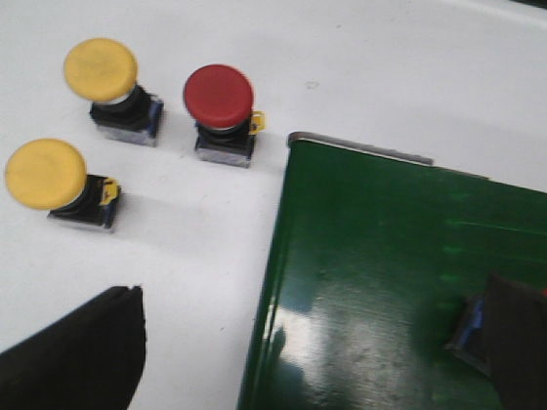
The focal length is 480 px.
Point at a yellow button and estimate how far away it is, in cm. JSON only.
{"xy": [46, 170], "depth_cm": 23.9}
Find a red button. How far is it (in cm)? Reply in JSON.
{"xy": [218, 92], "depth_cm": 26.0}
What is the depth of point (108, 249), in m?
0.303
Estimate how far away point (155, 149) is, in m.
0.324
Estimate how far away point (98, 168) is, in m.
0.317
